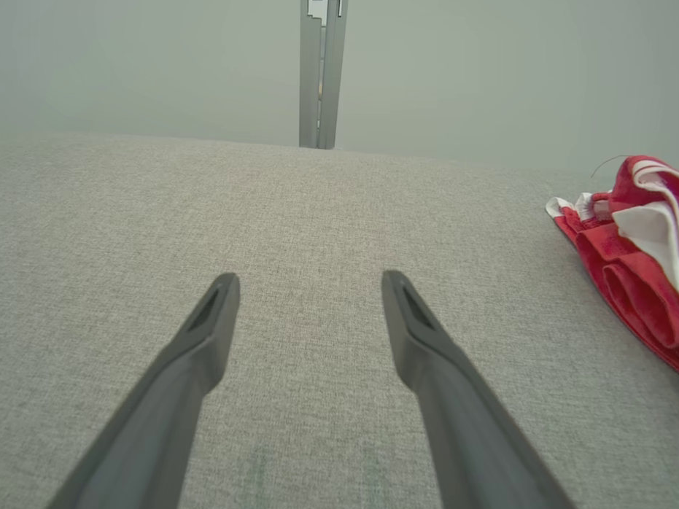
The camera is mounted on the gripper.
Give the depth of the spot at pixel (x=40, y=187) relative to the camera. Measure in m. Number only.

0.290

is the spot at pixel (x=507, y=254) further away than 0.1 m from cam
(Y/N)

Y.

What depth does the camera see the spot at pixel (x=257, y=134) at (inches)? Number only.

28.4

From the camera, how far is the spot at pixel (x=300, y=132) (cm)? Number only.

72.1

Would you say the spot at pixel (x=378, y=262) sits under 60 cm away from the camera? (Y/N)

Y.

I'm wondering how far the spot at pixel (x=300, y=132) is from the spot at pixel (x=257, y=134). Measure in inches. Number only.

3.5

